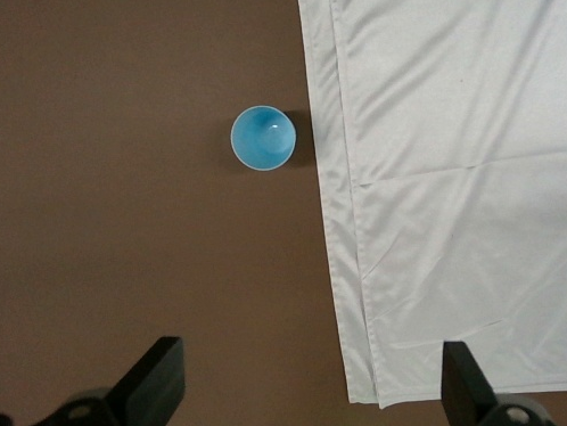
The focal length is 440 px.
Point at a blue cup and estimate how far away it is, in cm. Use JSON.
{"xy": [263, 132], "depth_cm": 60.1}
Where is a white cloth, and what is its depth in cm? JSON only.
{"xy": [503, 63], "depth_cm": 57.2}
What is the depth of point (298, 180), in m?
0.612
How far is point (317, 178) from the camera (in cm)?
61.0
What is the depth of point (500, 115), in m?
0.584
